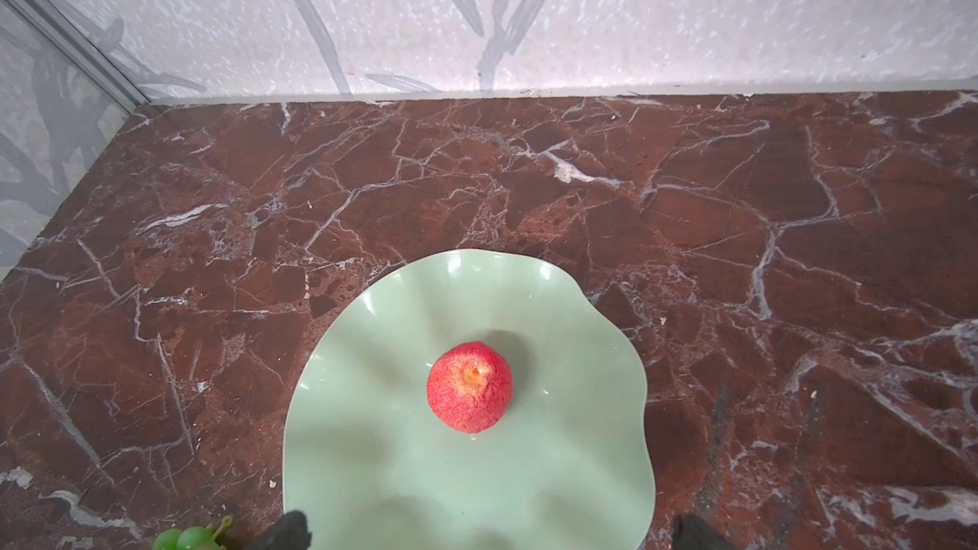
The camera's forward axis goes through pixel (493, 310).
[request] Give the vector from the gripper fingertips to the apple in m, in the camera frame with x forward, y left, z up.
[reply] (0.146, 0.008, 0.016)
